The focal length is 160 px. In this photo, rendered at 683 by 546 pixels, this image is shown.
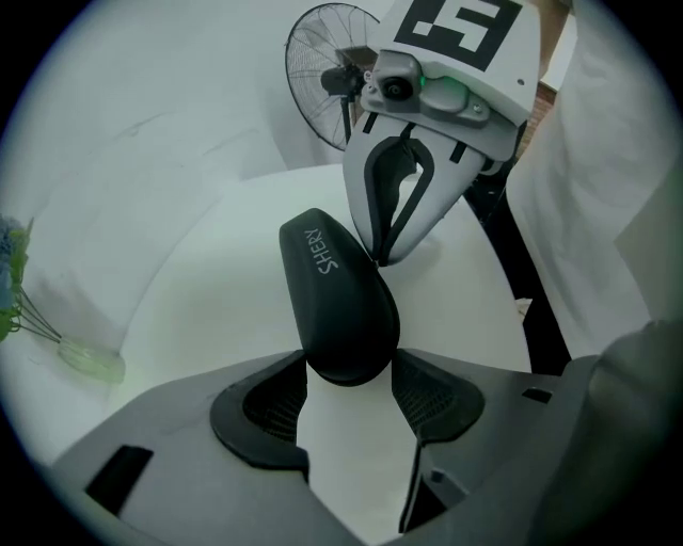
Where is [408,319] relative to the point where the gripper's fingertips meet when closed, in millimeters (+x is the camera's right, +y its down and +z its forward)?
(46, -12, 23)

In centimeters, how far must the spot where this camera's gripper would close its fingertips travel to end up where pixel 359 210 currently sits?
10.1

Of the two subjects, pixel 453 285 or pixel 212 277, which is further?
pixel 212 277

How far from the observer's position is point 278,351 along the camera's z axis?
131mm

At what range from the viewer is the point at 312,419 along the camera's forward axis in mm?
96

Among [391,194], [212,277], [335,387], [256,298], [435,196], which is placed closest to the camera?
[435,196]

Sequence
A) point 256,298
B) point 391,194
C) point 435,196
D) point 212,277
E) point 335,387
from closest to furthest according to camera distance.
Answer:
point 435,196, point 335,387, point 391,194, point 256,298, point 212,277

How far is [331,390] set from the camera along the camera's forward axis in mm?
108

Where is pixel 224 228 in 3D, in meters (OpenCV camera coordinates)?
(-0.239, -0.086, 0.270)

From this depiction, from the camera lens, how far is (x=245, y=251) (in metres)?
0.218

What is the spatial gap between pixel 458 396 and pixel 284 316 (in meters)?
0.149

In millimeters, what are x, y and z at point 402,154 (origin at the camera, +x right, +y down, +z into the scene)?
(44, -92, 105)

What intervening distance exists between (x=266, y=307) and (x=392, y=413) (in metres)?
0.150

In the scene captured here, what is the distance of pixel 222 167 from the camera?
0.366m

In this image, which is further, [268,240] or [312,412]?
[268,240]

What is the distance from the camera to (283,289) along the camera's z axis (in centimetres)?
17.0

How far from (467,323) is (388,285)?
0.082 meters

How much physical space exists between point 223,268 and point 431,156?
0.893 feet

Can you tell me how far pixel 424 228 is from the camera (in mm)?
100

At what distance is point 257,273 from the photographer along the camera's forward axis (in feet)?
0.620

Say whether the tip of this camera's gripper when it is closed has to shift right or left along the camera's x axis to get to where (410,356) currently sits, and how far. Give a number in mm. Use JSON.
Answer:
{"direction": "right", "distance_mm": 25}

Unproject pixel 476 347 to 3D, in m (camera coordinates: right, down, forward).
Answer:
(0.110, 0.063, 0.108)

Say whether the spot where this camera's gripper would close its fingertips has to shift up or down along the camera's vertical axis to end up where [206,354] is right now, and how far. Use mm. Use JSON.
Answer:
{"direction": "down", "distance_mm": 37}

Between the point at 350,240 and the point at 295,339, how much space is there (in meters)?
0.100

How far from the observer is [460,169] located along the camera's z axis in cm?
7.5

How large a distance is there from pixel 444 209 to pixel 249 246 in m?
0.248

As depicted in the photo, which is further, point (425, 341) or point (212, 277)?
point (212, 277)
